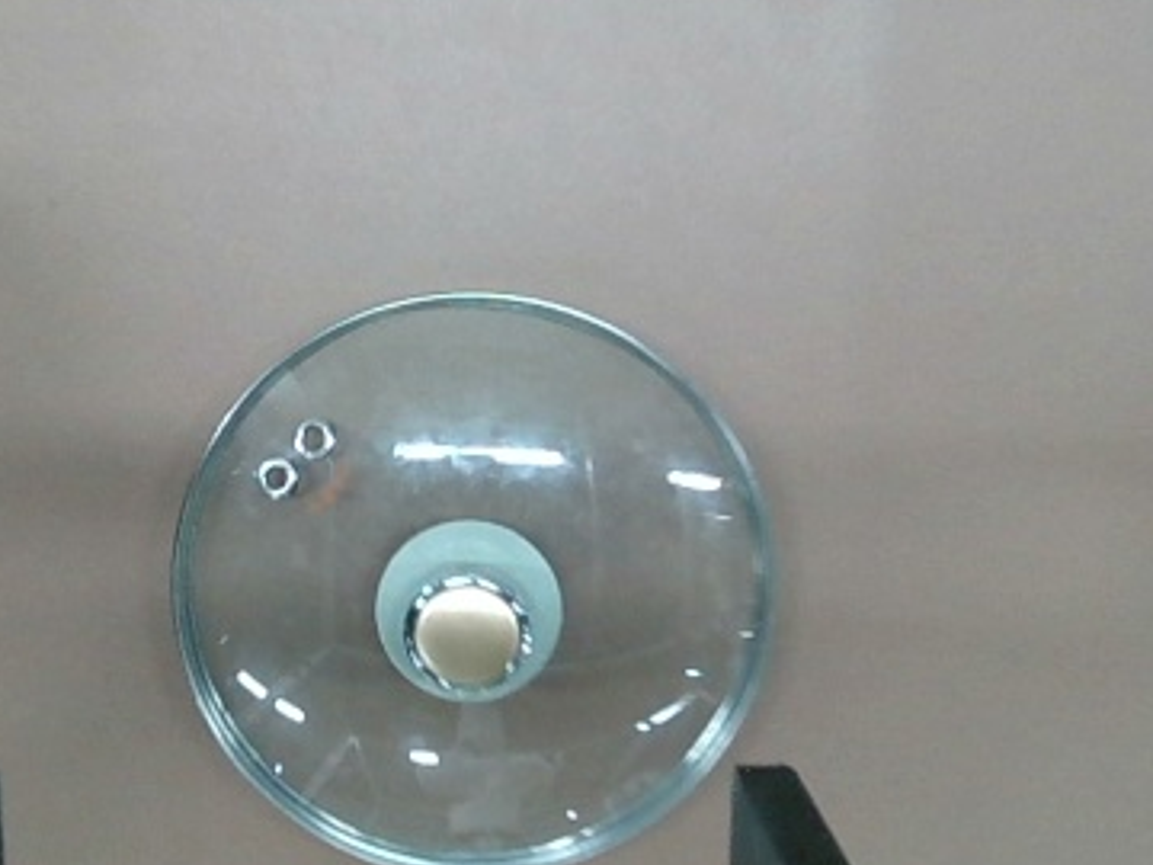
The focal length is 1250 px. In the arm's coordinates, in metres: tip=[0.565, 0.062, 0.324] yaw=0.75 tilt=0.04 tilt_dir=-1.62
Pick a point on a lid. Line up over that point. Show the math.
Lid: at (478, 552)
Spot straight below the gripper: (445, 385)
Error right in the picture ≈ 0.013 m
Error up in the picture ≈ -0.058 m
Picture right, in the arm's axes = (cos(yaw), sin(yaw)) = (cos(0.75), sin(0.75)) = (0.732, 0.682)
Picture up, in the arm's axes = (-sin(yaw), cos(yaw)) = (-0.682, 0.732)
Move = error right * picture right + error up * picture up = 0.013 * (0.732, 0.682) + (-0.058) * (-0.682, 0.732) = (0.049, -0.034) m
New position = tip + move = (0.565, 0.062) + (0.049, -0.034) = (0.614, 0.028) m
Length of the move = sqrt(0.049^2 + (-0.034)^2) = 0.060 m
Lined up already (within 0.02 m)? 0.060 >= 0.02, so no
